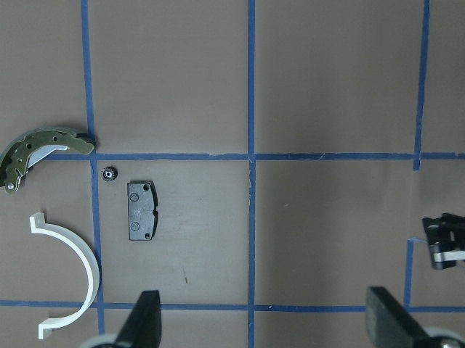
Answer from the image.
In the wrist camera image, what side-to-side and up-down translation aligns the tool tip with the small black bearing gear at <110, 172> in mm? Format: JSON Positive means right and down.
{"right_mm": -201, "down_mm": -23}
